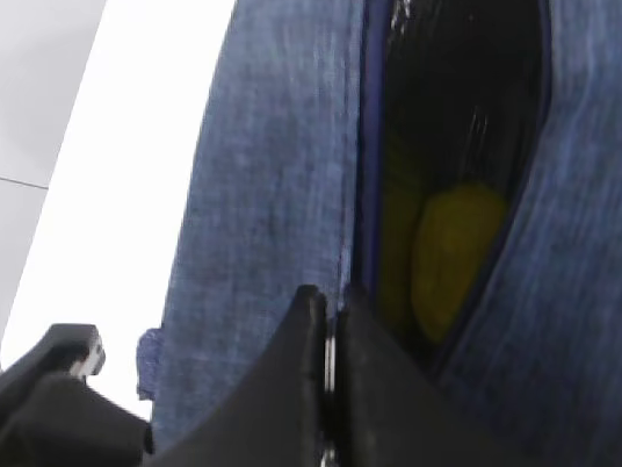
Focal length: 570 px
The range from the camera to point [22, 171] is 82.2 cm.
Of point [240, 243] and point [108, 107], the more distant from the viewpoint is point [108, 107].
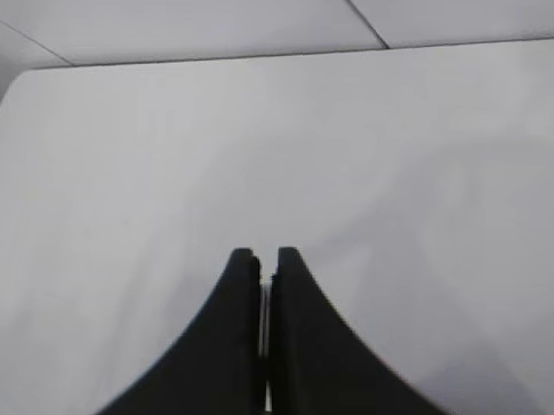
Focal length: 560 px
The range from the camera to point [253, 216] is 37.4 cm.
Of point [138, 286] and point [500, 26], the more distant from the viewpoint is point [138, 286].
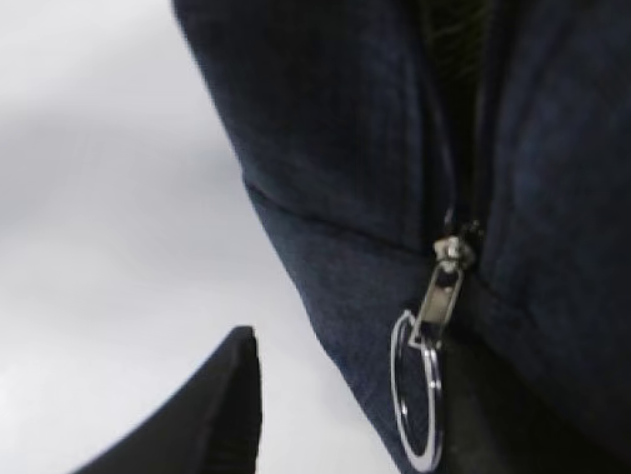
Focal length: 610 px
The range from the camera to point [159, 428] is 8.3 cm.
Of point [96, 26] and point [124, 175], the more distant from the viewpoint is point [96, 26].
